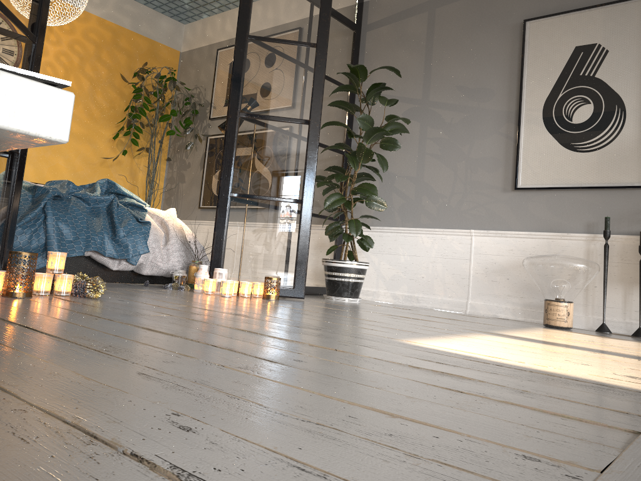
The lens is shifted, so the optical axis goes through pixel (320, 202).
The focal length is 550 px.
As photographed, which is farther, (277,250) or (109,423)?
(277,250)

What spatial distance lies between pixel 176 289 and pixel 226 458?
9.96 feet

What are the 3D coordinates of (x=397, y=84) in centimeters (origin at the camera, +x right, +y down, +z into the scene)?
(65, -98, 462)

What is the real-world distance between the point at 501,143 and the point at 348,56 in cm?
159

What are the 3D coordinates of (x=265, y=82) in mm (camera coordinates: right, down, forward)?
(-383, -826, 3827)

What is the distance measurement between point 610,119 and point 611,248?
0.82m

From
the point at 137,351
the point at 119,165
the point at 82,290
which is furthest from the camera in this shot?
the point at 119,165

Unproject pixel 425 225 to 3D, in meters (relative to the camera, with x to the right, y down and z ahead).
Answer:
(0.81, 0.18, 4.28)

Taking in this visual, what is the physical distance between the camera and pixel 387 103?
4001 millimetres

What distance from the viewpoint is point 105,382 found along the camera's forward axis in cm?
102

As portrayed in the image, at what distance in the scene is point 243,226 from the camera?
3713 millimetres

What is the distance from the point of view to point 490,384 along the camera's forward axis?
1339 mm

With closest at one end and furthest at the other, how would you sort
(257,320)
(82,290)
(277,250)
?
(257,320), (82,290), (277,250)

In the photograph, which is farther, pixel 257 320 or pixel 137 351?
pixel 257 320

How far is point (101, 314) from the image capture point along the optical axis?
197cm

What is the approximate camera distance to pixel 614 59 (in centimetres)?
357

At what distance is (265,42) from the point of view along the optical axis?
12.6 ft

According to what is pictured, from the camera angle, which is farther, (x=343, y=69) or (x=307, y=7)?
(x=343, y=69)

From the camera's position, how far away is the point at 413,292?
4252 millimetres

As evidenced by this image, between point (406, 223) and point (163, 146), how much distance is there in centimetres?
338

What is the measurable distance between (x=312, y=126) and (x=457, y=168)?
1180mm

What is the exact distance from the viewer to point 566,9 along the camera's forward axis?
3.83 meters

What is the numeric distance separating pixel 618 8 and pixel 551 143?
3.12 ft
